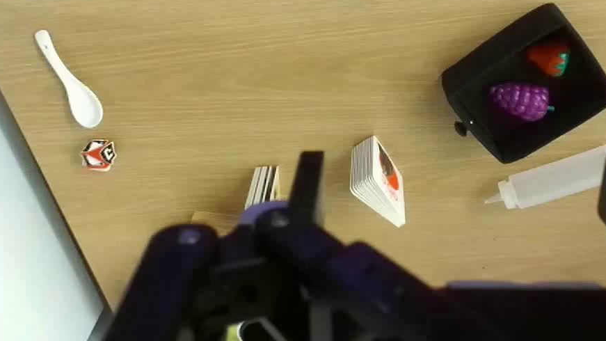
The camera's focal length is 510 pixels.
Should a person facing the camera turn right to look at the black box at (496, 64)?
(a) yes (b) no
(b) no

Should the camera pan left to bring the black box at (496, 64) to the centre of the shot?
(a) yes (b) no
(b) no

